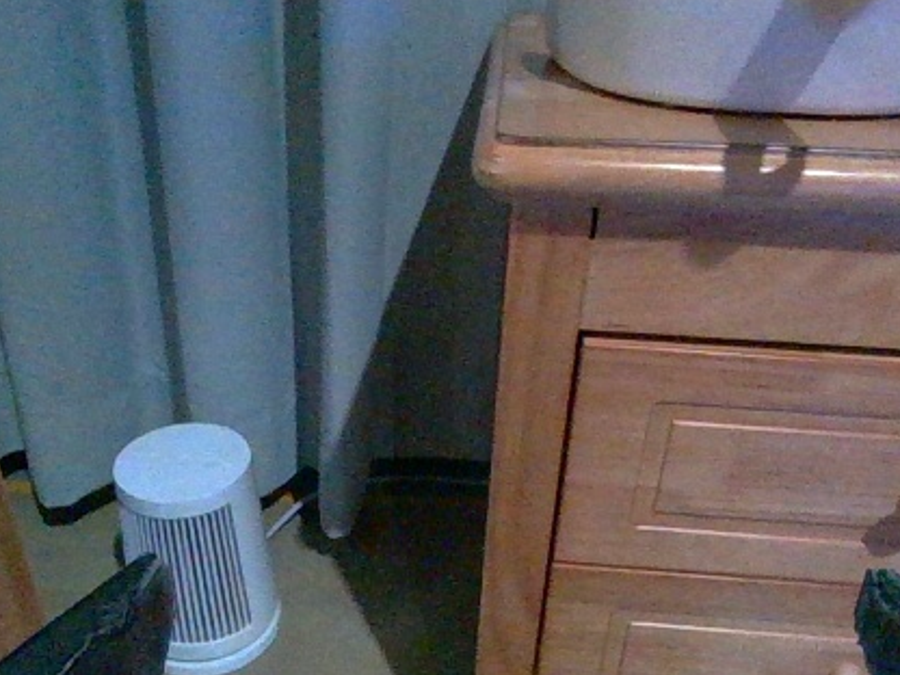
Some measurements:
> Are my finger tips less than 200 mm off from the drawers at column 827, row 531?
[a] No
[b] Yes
a
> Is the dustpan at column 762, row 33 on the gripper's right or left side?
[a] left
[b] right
b
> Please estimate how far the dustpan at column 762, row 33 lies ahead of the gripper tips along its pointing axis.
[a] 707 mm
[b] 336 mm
b
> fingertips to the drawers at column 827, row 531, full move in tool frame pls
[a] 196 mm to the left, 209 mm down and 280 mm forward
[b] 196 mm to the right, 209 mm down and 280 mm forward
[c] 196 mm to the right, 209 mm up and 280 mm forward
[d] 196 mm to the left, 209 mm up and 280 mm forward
b
